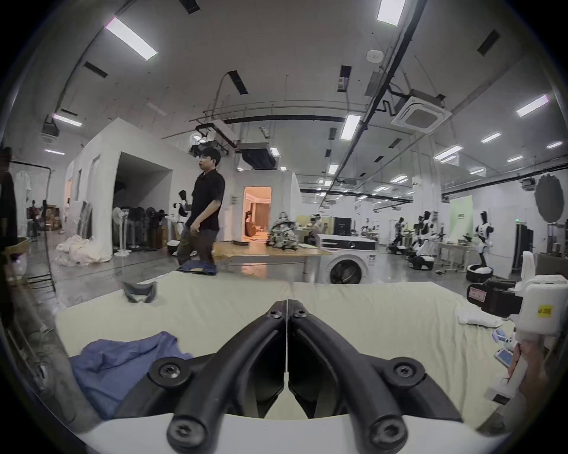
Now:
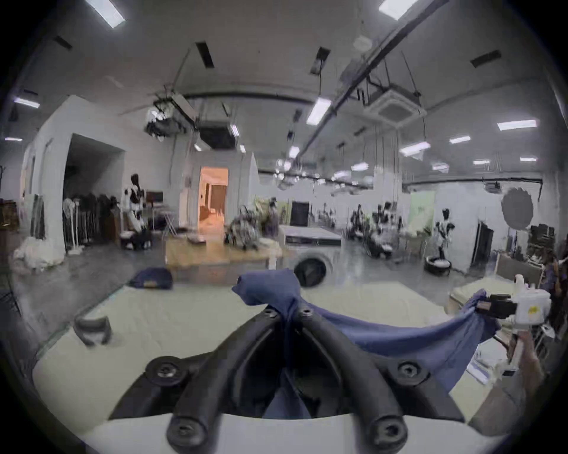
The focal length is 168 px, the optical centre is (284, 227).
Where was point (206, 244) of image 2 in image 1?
[249, 244]
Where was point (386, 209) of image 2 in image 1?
[426, 219]
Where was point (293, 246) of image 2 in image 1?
[329, 249]
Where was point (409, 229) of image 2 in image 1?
[451, 238]
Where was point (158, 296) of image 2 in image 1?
[203, 279]
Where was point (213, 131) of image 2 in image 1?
[253, 152]
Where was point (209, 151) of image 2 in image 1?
[251, 171]
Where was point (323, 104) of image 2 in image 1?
[353, 119]
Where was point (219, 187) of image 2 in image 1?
[263, 205]
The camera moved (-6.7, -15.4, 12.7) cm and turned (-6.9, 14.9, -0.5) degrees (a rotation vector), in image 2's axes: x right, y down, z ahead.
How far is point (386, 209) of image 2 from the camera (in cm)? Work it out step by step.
In image 1: (426, 219)
Lens distortion: too large to triangulate
Depth: about 408.1 cm
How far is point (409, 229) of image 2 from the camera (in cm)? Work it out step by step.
In image 1: (451, 238)
Lens distortion: too large to triangulate
Depth: about 450.2 cm
